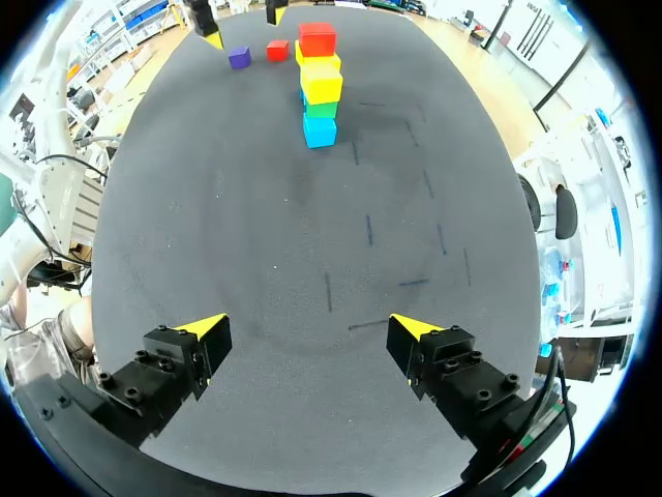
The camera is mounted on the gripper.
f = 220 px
The camera depth at the spot at x=380, y=242 is 20.8 cm.
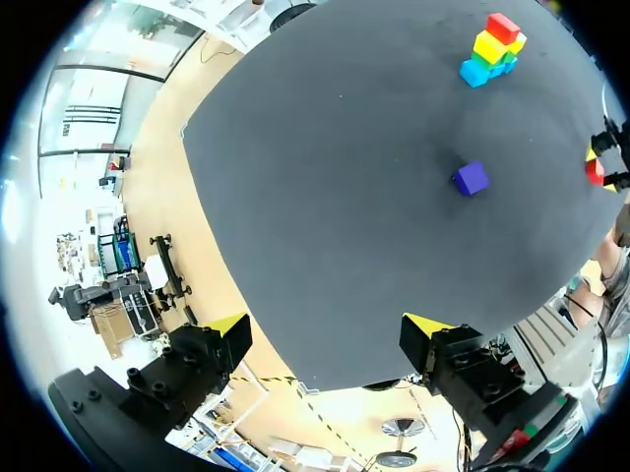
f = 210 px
The camera depth at the spot at x=488, y=242 is 19.7 cm.
